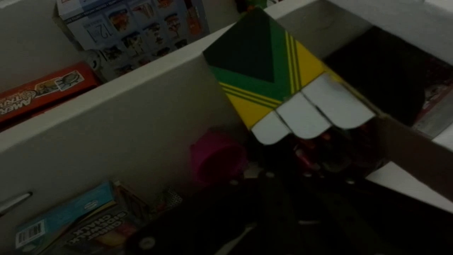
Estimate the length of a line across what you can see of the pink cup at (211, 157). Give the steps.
Physical span ≈ 5.6 cm
Edges: (190, 165), (243, 146)
Span in pixels = √((243 − 190)² + (165 − 146)²) = 56 px
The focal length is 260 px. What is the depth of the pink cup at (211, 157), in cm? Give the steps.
Distance from the camera = focal length × physical span / span in pixels = 260 × 5.6 / 56 = 26.0 cm
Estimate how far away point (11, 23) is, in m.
0.35
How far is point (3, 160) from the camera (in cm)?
18.1
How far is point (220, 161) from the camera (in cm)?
26.5
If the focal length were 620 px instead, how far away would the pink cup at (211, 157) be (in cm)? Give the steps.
Distance from the camera = focal length × physical span / span in pixels = 620 × 5.6 / 56 = 62.0 cm
